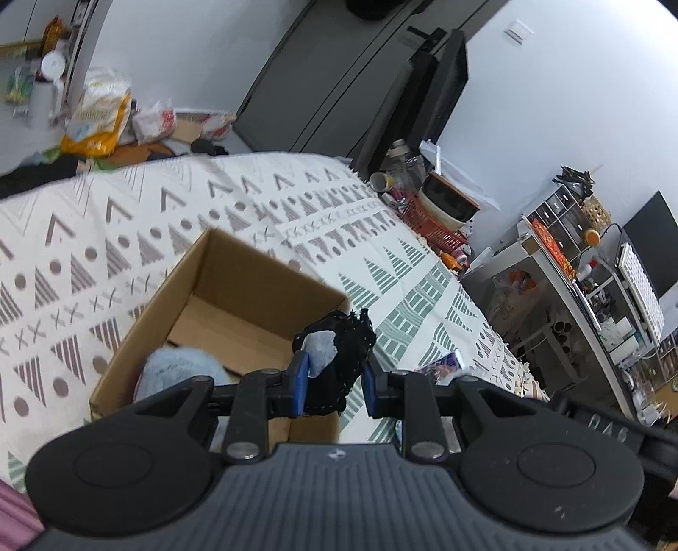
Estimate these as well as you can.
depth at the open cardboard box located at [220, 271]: 12 in
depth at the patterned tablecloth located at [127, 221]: 12 in
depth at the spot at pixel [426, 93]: 28 in
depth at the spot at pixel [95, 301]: 9 in
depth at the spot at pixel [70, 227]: 10 in
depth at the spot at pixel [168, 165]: 16 in
